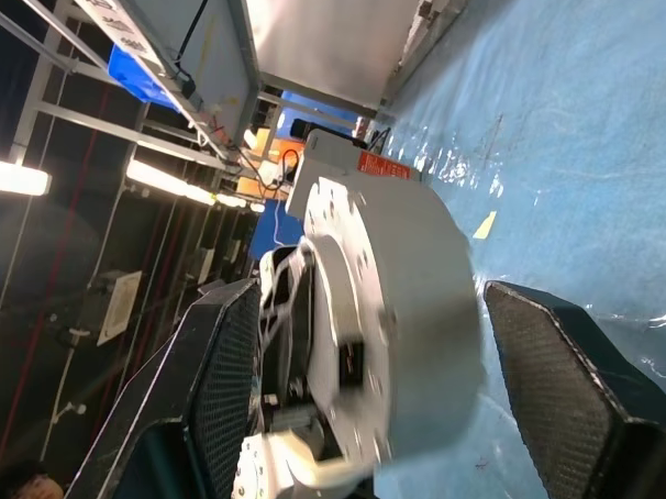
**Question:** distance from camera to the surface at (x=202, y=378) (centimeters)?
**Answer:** Around 6.5 centimeters.

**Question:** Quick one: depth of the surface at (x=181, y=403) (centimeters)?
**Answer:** 6.1 centimeters, roughly.

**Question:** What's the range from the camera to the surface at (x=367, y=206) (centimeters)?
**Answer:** Approximately 11.5 centimeters.

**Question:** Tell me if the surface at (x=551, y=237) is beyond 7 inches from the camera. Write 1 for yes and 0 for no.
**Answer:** 1

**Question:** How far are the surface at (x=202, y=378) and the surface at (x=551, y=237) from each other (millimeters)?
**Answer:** Around 237 millimeters.

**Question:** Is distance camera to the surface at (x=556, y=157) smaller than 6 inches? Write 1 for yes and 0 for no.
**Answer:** 0

